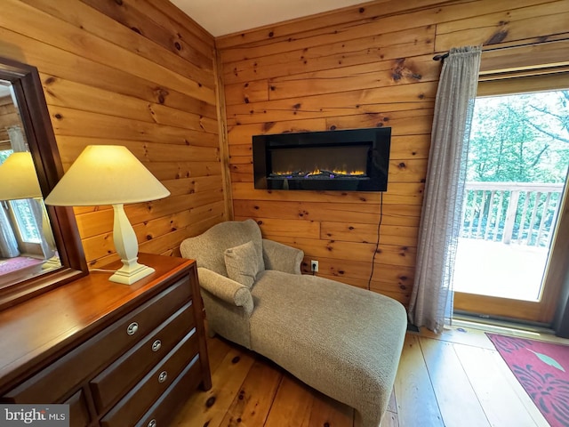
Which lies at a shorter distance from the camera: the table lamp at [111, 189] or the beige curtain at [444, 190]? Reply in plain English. Of the table lamp at [111, 189] and the beige curtain at [444, 190], the lower depth value goes to the table lamp.
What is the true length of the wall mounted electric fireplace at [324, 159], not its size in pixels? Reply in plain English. At full length, the wall mounted electric fireplace at [324, 159] measures close to 1.12 meters.
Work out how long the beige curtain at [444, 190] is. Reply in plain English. Along its longest axis, the beige curtain at [444, 190] measures 2.02 meters.
